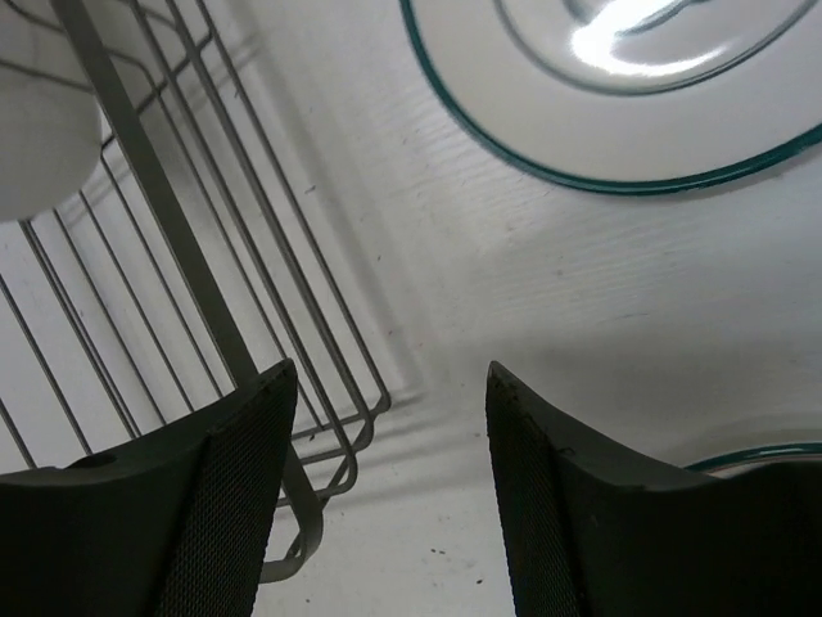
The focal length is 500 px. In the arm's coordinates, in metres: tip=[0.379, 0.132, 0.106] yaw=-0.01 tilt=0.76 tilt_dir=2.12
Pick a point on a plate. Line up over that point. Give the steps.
Plate: at (632, 97)
Spot straight below the gripper: (488, 306)
Error right in the picture: about 0.051 m
Error up in the picture: about 0.085 m
Picture right, in the arm's axes = (cos(yaw), sin(yaw)) = (cos(-0.01), sin(-0.01)) = (1.000, -0.010)
Picture up, in the arm's axes = (-sin(yaw), cos(yaw)) = (0.010, 1.000)
Move = error right * picture right + error up * picture up = 0.051 * (1.000, -0.010) + 0.085 * (0.010, 1.000) = (0.052, 0.084) m
New position = tip + move = (0.379, 0.132) + (0.052, 0.084) = (0.431, 0.216) m
Length of the move = sqrt(0.052^2 + 0.084^2) = 0.099 m
Lined up before moving (within 0.02 m)? 0.099 >= 0.02, so no
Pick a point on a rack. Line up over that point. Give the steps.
Rack: at (189, 166)
Spot straight below the gripper: (488, 306)
Error right in the picture: about -0.175 m
Error up in the picture: about 0.061 m
Picture right, in the arm's axes = (cos(yaw), sin(yaw)) = (cos(-0.01), sin(-0.01)) = (1.000, -0.010)
Picture up, in the arm's axes = (-sin(yaw), cos(yaw)) = (0.010, 1.000)
Move = error right * picture right + error up * picture up = -0.175 * (1.000, -0.010) + 0.061 * (0.010, 1.000) = (-0.174, 0.063) m
New position = tip + move = (0.379, 0.132) + (-0.174, 0.063) = (0.205, 0.195) m
Length of the move = sqrt((-0.174)^2 + 0.063^2) = 0.185 m
Lined up before moving (within 0.02 m)? 0.185 >= 0.02, so no
